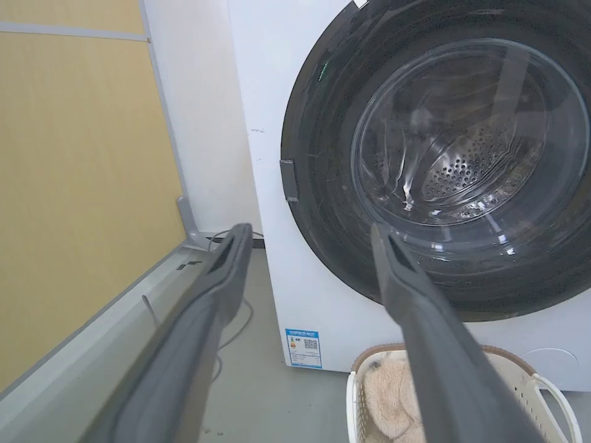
- d_depth(the surface at (203,163), the surface at (402,384)): 64.1cm
- nearest pick (the surface at (175,262), the surface at (130,71)): The surface at (130,71)
- camera depth of the surface at (5,182): 62.8cm
- the surface at (315,304) range from camera: 56.8cm
- the surface at (525,209) camera range: 42.4cm
- Euclidean the surface at (315,304)–the surface at (402,384): 19.5cm
